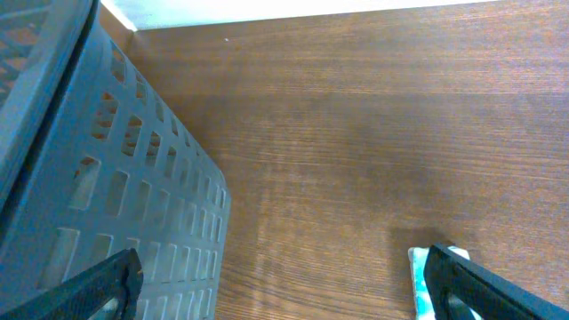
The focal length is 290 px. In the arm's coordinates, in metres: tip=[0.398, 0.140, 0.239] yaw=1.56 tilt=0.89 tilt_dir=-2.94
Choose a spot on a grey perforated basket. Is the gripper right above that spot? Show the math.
Grey perforated basket: at (121, 187)
Spot straight below the gripper: (342, 277)
Offset right in the picture ≈ -0.104 m
Offset up in the picture ≈ 0.044 m
Picture right, in the arm's axes = (cos(yaw), sin(yaw)) = (cos(1.56), sin(1.56)) = (0.011, 1.000)
Picture up, in the arm's axes = (-sin(yaw), cos(yaw)) = (-1.000, 0.011)
Move = offset right · picture right + offset up · picture up = -0.104 · (0.011, 1.000) + 0.044 · (-1.000, 0.011) = (-0.045, -0.104) m
Goal = tip + move = (0.398, 0.140) + (-0.045, -0.104) = (0.353, 0.036) m
Length of the move = √((-0.045)² + (-0.104)²) = 0.113 m
Lined up (within 0.02 m)? 0.113 ≥ 0.02, so no
